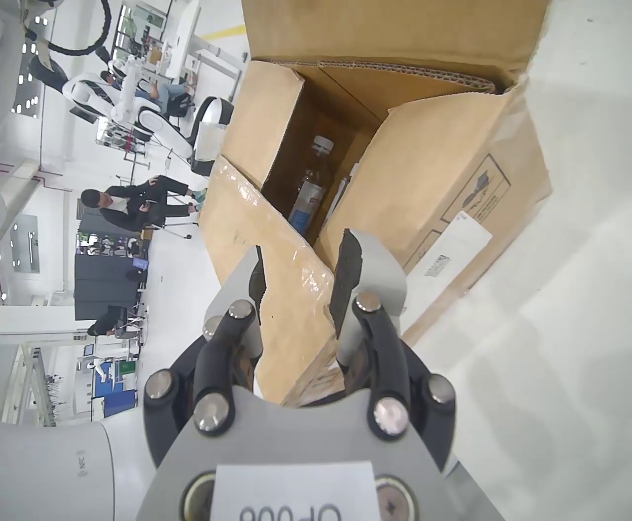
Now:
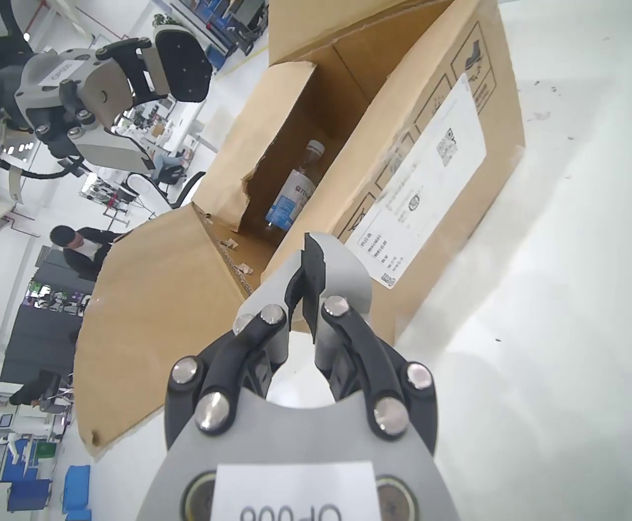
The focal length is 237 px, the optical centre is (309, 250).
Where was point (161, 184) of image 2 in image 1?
[171, 118]
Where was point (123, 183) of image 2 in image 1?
[136, 122]
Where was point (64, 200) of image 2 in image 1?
[84, 150]
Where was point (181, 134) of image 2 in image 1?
[181, 56]
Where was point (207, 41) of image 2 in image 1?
out of view
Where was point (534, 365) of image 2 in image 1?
[522, 245]
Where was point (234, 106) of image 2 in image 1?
[230, 12]
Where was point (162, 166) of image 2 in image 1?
[168, 97]
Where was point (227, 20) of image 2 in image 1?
out of view
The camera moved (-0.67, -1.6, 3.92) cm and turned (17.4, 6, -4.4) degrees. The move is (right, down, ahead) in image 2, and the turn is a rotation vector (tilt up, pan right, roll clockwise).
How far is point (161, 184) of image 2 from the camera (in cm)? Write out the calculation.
In image 1: (171, 118)
Lens distortion: small
Corrected for the turn = (171, 118) rotated by (-17.4, -6, 4.4) degrees = (162, 186)
Shift in y = 186 - 184 = 2 px, too small to triangulate
Depth by eye ~ 375.3 cm
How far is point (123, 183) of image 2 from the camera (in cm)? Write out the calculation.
In image 1: (136, 122)
Lens distortion: too large to triangulate
Depth by eye ~ 170.6 cm
